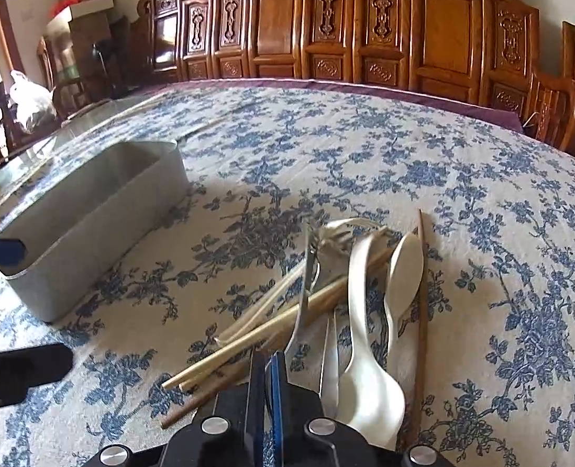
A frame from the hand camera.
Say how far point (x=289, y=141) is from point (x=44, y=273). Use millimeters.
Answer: 323
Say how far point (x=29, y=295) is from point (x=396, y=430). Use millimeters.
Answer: 255
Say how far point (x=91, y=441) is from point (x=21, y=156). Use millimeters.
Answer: 911
